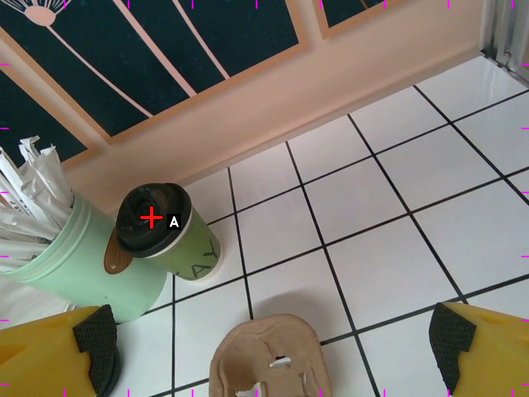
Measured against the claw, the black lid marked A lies left.
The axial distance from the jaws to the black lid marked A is 8.6 in.
